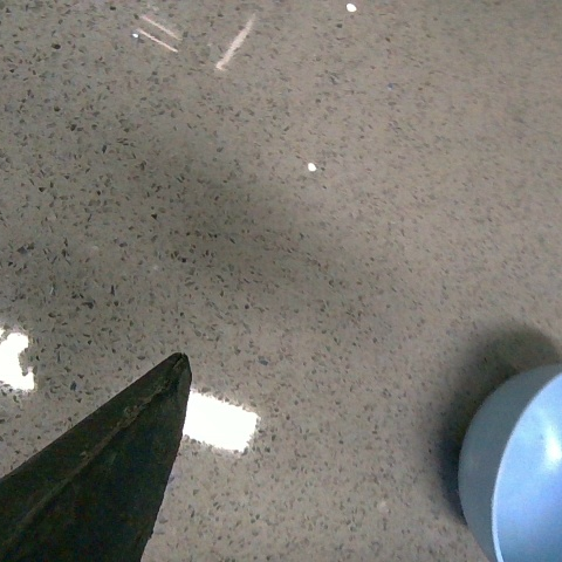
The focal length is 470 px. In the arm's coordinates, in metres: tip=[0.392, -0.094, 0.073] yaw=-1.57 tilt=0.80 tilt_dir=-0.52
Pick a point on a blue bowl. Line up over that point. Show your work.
Blue bowl: at (536, 480)
Where the gripper would land: (225, 362)
Error right in the picture ≈ 0.203 m
Error up in the picture ≈ -0.072 m
Picture right, in the arm's axes = (cos(yaw), sin(yaw)) = (cos(-1.57), sin(-1.57)) = (0.001, -1.000)
Picture up, in the arm's axes = (-sin(yaw), cos(yaw)) = (1.000, 0.001)
Move = error right × picture right + error up × picture up = 0.203 × (0.001, -1.000) + (-0.072) × (1.000, 0.001) = (-0.072, -0.203) m
Target = tip + move = (0.392, -0.094) + (-0.072, -0.203) = (0.320, -0.297) m
Distance to move = √((-0.072)² + (-0.203)²) = 0.215 m
Lined up already (within 0.02 m)? 0.215 ≥ 0.02, so no
